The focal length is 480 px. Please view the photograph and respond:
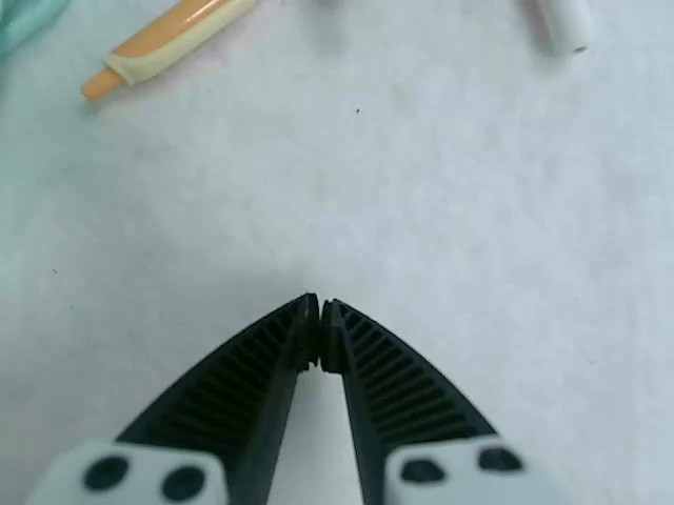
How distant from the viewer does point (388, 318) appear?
141mm

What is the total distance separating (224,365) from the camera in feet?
0.332

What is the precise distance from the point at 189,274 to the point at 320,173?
50 mm

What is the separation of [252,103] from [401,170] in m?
0.051

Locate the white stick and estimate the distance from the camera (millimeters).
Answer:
(558, 20), 142 millimeters

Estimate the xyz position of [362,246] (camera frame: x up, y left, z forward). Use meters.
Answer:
(0.000, -0.009, 0.143)

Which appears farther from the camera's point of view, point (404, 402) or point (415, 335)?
point (415, 335)

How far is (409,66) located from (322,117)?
0.101 ft

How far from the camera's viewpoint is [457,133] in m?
0.144

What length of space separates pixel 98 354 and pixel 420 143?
11.6 centimetres

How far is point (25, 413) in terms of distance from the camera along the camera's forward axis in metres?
0.144

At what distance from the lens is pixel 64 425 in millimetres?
143

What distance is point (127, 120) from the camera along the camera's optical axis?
0.499ft

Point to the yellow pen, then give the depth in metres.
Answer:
(170, 42), 0.142 metres

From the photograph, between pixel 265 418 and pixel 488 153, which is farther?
pixel 488 153

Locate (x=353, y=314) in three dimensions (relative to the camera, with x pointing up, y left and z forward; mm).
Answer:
(-17, -5, 122)

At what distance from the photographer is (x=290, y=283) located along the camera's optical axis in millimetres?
143

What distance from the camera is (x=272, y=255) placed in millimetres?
144
